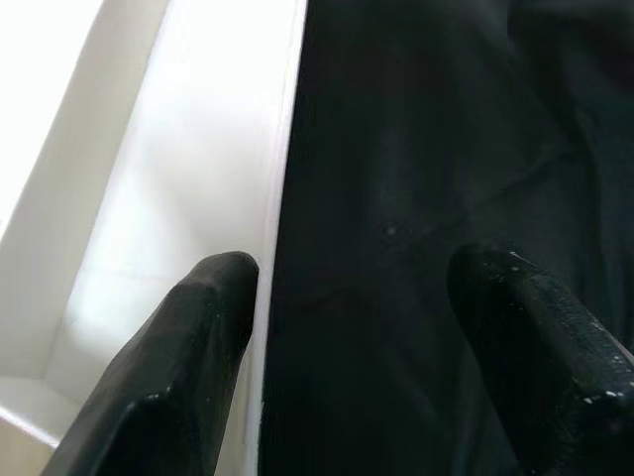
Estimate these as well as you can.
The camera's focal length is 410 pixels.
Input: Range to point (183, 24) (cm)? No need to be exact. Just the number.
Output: 18
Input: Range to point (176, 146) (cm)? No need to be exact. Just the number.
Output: 16
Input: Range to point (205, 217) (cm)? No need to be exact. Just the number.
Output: 15
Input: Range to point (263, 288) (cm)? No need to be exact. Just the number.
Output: 10
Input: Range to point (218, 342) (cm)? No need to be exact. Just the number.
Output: 7
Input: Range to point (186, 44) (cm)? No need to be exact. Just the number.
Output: 18
